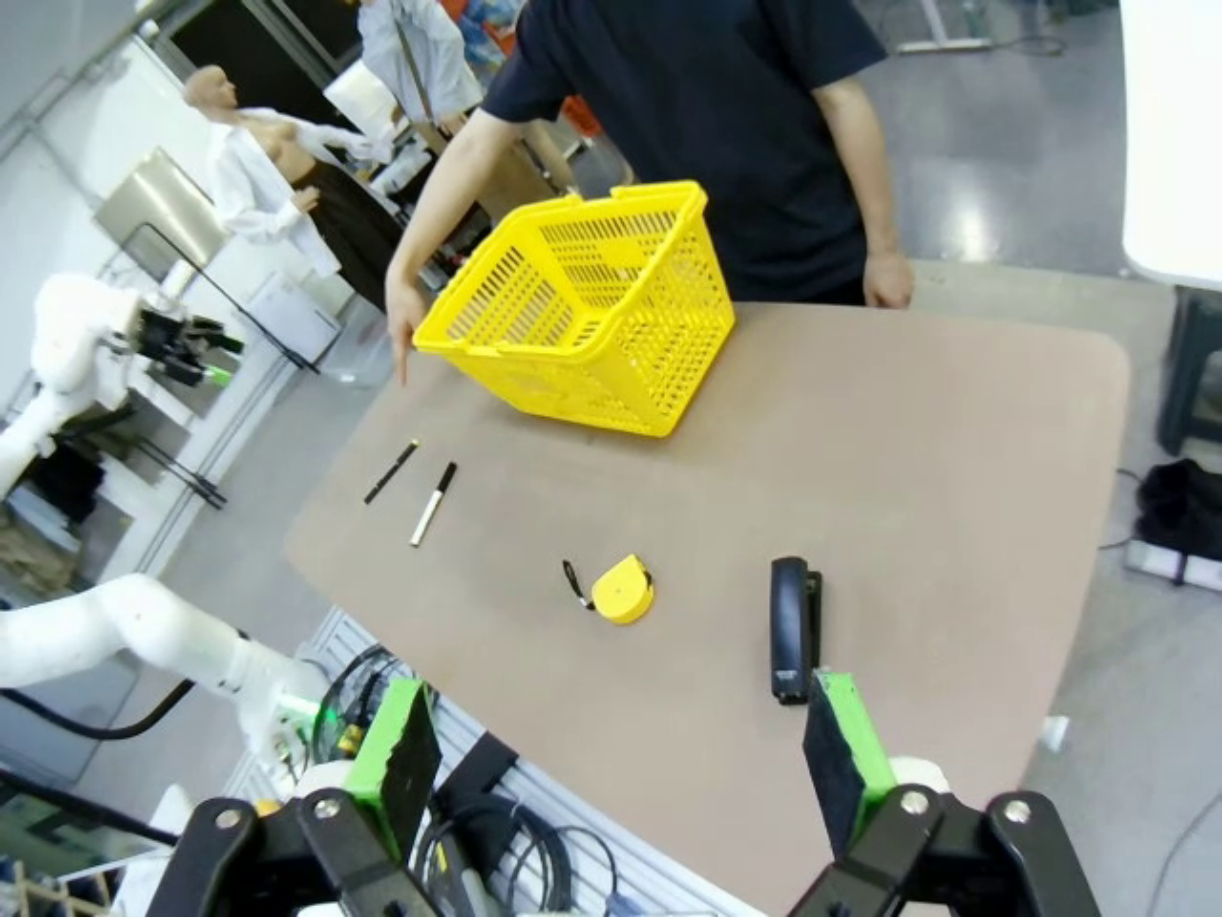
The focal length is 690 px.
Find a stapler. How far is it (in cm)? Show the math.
Position in the image: (795, 627)
Opposite edges: (796, 556), (796, 703)
Apparent size = 703 - 556 = 147 px
True size ≈ 12.0 cm
Distance from the camera = focal length × true size / apparent size = 690 × 12.0 / 147 = 56.3 cm
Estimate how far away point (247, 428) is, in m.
4.218
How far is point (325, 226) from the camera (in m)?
2.204
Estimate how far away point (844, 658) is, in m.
0.534
